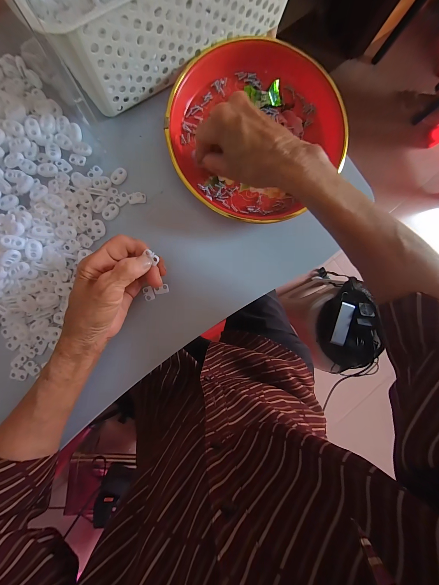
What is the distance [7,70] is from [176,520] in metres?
0.505

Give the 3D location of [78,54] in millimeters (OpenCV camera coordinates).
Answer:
(-125, -209, 202)

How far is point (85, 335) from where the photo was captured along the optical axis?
21.7cm

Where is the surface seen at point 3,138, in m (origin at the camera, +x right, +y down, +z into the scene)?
(-0.246, -0.175, 0.260)

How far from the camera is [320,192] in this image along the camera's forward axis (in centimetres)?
20.0

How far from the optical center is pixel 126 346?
29.2 centimetres

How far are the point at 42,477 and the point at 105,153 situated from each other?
372 mm

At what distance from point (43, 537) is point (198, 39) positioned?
535 millimetres

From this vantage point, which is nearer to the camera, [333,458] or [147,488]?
[333,458]

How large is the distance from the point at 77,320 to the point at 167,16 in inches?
11.88

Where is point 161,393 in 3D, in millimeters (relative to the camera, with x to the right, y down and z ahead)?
(-109, 190, 421)

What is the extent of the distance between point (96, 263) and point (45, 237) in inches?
3.88

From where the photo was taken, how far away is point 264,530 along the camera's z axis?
6.78 inches

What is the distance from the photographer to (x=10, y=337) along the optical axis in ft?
0.894

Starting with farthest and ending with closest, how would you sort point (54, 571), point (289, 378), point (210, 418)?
point (289, 378) > point (210, 418) > point (54, 571)

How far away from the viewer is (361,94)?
122.5 centimetres

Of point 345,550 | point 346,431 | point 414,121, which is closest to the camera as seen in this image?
point 345,550

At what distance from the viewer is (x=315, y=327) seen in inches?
28.77

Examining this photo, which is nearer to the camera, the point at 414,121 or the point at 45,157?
the point at 45,157

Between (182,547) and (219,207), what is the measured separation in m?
0.333

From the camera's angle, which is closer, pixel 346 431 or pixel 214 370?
pixel 214 370

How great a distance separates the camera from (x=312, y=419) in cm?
39.6

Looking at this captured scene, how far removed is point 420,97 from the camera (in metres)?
1.127
